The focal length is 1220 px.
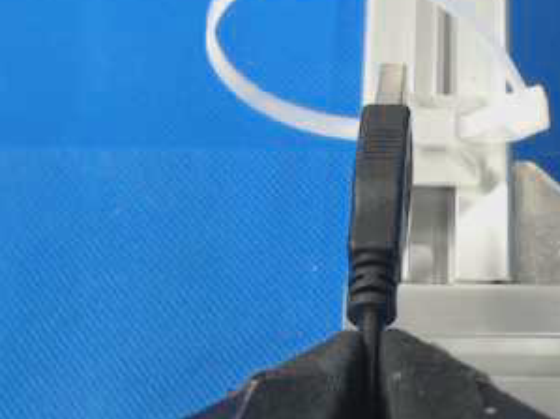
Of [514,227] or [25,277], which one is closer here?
[514,227]

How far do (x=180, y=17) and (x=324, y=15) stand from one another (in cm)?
3.6

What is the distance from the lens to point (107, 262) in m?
0.272

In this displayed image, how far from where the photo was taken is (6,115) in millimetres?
301

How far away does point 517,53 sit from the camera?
11.41 inches

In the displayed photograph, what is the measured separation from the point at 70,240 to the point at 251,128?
49 millimetres

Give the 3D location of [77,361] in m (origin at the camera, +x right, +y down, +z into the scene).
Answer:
(-0.042, 0.032, 0.259)

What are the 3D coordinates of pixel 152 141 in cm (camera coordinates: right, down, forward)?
(-2.9, -1.6, 28.9)

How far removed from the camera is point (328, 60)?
0.297 metres

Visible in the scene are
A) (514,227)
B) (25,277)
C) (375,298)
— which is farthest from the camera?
(25,277)

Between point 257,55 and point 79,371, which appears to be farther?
point 257,55

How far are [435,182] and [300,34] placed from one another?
0.081 metres

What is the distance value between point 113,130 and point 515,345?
120 millimetres

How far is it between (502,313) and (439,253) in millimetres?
23

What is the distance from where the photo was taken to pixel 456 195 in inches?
9.27

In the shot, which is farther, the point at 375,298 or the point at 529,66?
the point at 529,66

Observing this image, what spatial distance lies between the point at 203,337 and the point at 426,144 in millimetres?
63

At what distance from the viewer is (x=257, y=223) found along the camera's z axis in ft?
0.892

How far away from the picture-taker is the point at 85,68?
0.305 meters

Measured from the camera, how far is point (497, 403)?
0.112 metres

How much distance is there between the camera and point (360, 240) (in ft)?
0.537

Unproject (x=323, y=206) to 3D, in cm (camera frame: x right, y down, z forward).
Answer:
(1.0, -0.1, 27.2)

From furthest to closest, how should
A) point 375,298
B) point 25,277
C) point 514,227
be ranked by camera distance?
point 25,277 → point 514,227 → point 375,298
